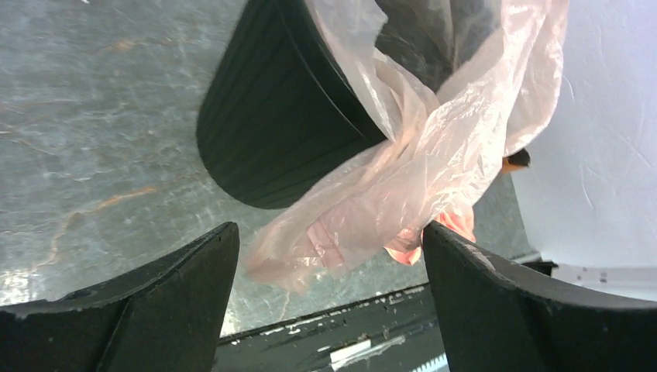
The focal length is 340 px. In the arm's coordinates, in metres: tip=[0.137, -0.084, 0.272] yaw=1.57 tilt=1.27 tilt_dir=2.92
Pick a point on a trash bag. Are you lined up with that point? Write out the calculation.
Trash bag: at (418, 177)
Where the gripper would land if it went straight down: (329, 228)
Offset right in the picture ≈ 0.022 m
Offset up in the picture ≈ 0.018 m
Picture right, in the arm's axes = (cos(yaw), sin(yaw)) = (cos(1.57), sin(1.57)) = (0.001, 1.000)
Picture up, in the arm's axes = (-sin(yaw), cos(yaw)) = (-1.000, 0.001)
Move = offset right × picture right + offset up × picture up = 0.022 × (0.001, 1.000) + 0.018 × (-1.000, 0.001) = (-0.018, 0.022) m
New position = tip + move = (0.137, -0.084) + (-0.018, 0.022) = (0.119, -0.062) m
Length of the move = √((-0.018)² + 0.022²) = 0.028 m
Lined up (within 0.02 m)? 0.028 ≥ 0.02, so no
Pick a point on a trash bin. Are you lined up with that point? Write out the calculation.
Trash bin: at (286, 124)
Where the gripper would land if it went straight down: (329, 228)
Offset right in the picture ≈ 0.009 m (measured parallel to the ground, though from here the point appears left of the landing spot)
Offset up in the picture ≈ 0.085 m
Picture right, in the arm's axes = (cos(yaw), sin(yaw)) = (cos(1.57), sin(1.57)) = (0.001, 1.000)
Picture up, in the arm's axes = (-sin(yaw), cos(yaw)) = (-1.000, 0.001)
Move = offset right × picture right + offset up × picture up = 0.009 × (0.001, 1.000) + 0.085 × (-1.000, 0.001) = (-0.085, 0.009) m
New position = tip + move = (0.137, -0.084) + (-0.085, 0.009) = (0.052, -0.075) m
Length of the move = √((-0.085)² + 0.009²) = 0.085 m
Lined up (within 0.02 m)? 0.085 ≥ 0.02, so no
